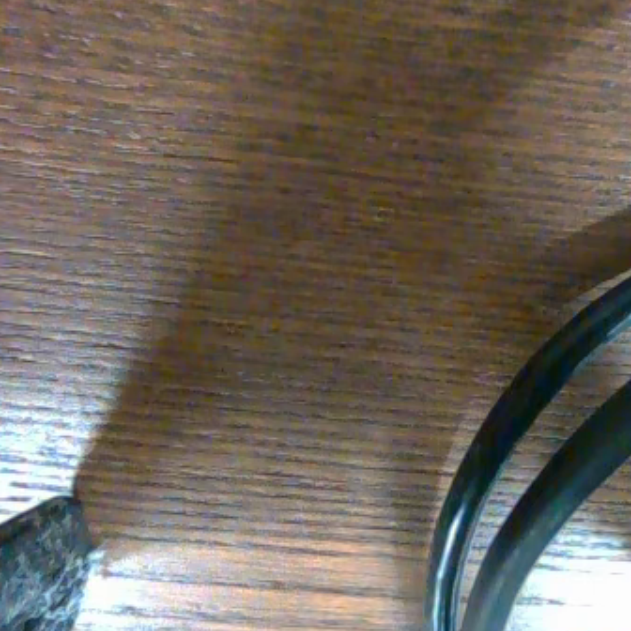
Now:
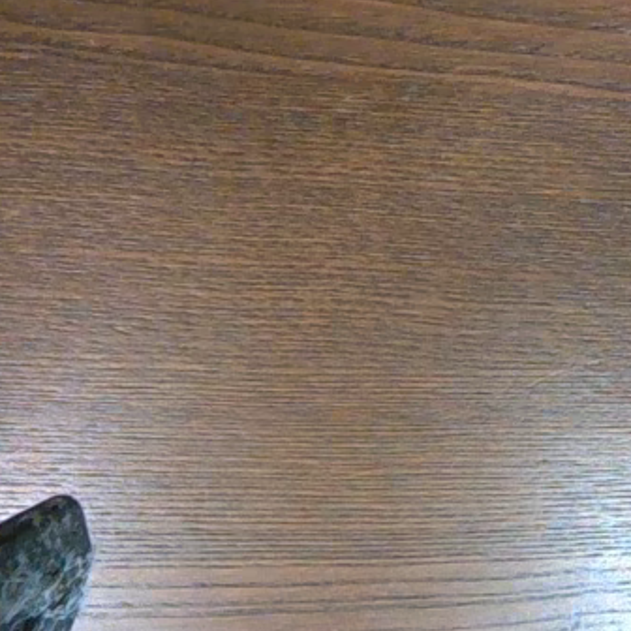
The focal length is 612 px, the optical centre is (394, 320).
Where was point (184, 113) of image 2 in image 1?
out of view
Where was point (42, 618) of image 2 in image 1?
on the gripper
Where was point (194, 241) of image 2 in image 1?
out of view
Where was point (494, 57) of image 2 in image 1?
out of view
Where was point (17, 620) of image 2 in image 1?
on the gripper
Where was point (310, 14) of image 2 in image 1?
out of view
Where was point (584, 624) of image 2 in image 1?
out of view
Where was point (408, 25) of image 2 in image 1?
out of view
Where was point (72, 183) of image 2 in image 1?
out of view
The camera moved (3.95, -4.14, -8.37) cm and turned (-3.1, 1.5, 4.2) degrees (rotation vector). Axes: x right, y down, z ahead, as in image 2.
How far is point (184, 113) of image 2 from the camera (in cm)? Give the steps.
In image 1: out of view, so can't triangulate
Depth: about 14.0 cm
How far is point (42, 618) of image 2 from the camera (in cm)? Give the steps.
In image 1: it moves with the camera, so can't triangulate
Depth: about 8.2 cm
